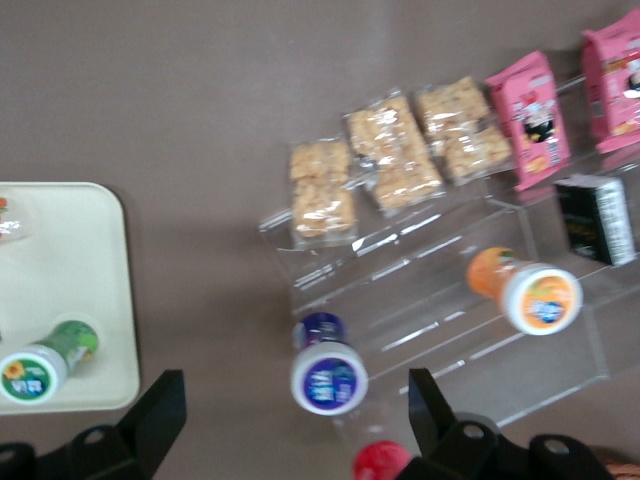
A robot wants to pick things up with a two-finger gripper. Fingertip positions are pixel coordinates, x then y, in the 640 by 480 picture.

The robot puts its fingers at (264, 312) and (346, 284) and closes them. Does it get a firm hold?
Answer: No

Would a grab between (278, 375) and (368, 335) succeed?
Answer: Yes

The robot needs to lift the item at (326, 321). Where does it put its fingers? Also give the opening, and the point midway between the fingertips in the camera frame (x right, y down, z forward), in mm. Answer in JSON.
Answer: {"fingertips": [[281, 372], [373, 356]], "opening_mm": 78, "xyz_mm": [3, 103, 320]}

